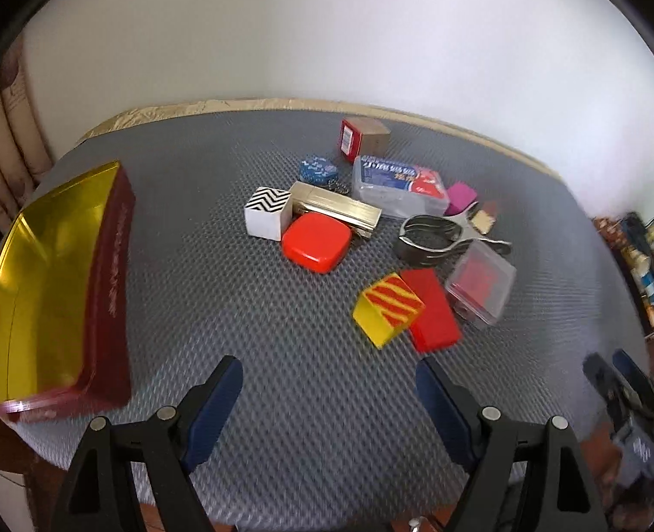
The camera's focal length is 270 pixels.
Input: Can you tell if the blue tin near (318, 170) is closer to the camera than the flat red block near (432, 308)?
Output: No
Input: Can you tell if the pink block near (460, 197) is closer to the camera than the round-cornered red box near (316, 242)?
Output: No
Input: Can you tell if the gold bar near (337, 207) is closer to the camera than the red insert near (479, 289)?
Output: No
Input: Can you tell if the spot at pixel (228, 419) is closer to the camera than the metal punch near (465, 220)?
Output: Yes
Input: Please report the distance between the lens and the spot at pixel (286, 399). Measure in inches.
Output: 5.7 inches
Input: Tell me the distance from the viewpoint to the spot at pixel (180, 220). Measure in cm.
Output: 22.1 centimetres
